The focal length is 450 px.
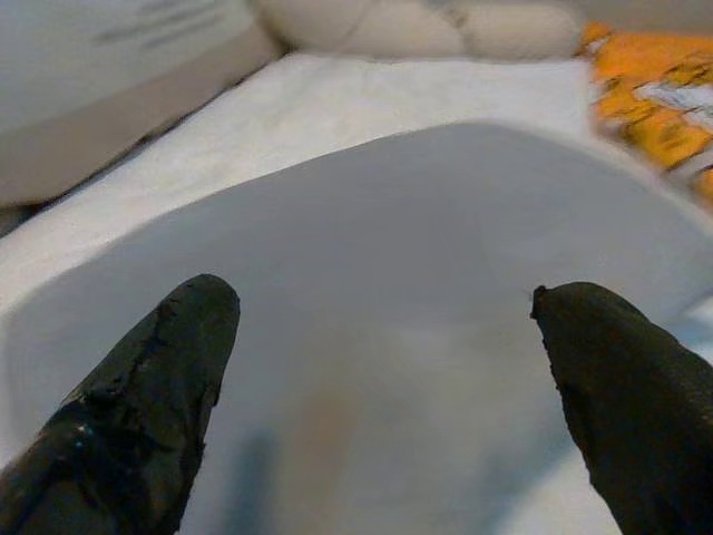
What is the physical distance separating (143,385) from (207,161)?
0.58m

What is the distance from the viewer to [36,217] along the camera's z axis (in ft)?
1.61

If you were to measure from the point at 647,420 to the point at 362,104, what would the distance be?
78.1 centimetres

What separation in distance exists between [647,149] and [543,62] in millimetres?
479

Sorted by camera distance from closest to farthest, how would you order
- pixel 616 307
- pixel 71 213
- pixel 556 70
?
pixel 616 307 < pixel 71 213 < pixel 556 70

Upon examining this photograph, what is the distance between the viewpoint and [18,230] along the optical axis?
1.550 ft

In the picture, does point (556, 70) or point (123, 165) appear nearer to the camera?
point (123, 165)

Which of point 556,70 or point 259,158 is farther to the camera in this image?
point 556,70

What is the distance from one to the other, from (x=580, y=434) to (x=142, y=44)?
0.71 meters

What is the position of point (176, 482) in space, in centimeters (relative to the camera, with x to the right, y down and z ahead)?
(-2.7, 3.2, 6.9)

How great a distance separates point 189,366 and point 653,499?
7.4 cm

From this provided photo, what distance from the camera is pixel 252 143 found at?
64.3cm

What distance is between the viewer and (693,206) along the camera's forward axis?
488mm

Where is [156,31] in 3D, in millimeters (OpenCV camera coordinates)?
(-282, -335, 647)

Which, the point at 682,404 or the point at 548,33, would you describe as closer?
the point at 682,404

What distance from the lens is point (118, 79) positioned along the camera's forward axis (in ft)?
1.90

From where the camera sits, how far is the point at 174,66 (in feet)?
2.21

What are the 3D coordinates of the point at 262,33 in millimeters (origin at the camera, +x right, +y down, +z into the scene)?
(-184, -467, 909)

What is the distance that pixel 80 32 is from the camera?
1.757ft

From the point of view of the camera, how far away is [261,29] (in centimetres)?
90.7

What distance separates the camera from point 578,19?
0.99 m

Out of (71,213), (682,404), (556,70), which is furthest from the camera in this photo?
(556,70)

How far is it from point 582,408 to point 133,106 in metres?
0.65
